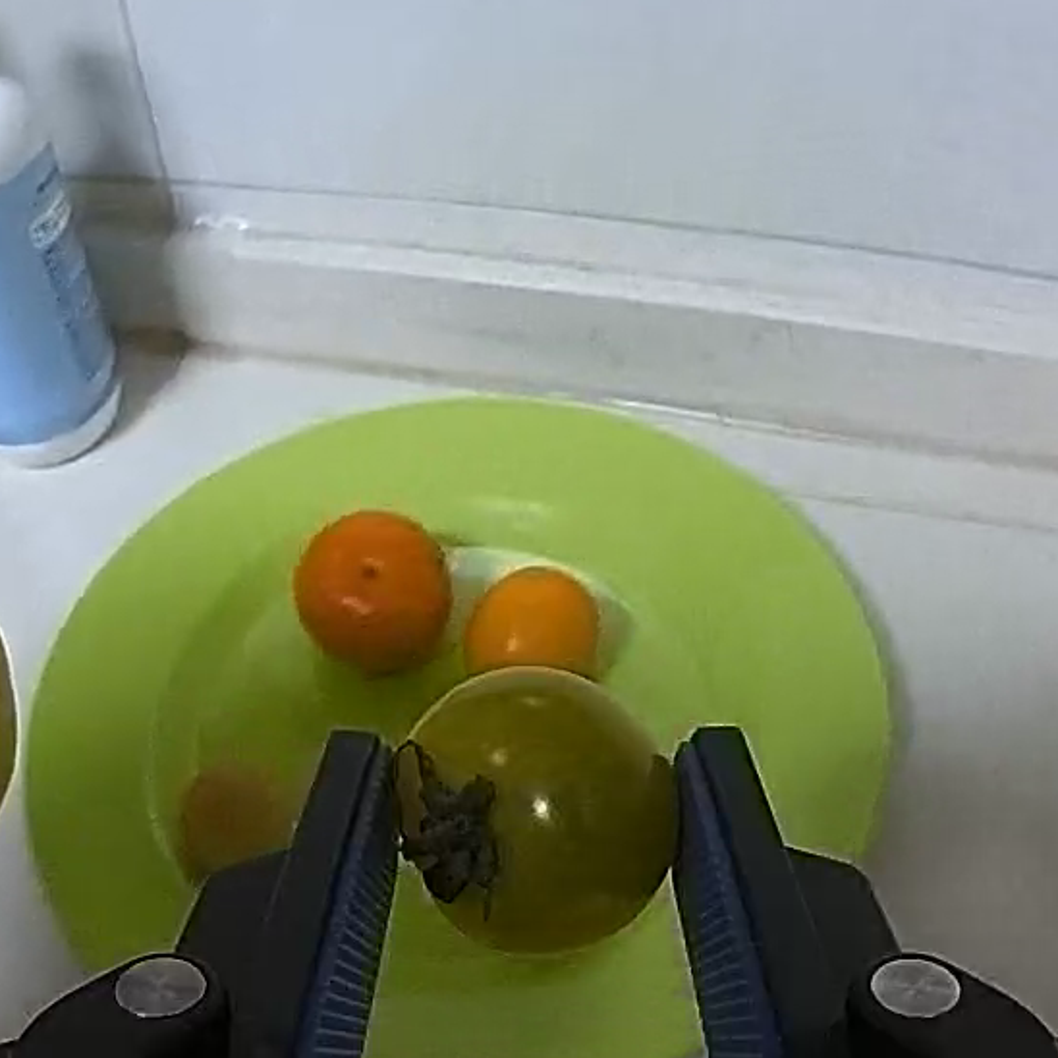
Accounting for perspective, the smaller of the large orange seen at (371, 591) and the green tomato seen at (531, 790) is the green tomato.
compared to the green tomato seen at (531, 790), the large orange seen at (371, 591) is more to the left in this shot.
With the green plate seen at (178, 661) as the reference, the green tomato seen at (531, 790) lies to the right in the picture.
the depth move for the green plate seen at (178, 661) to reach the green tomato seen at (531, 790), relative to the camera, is closer
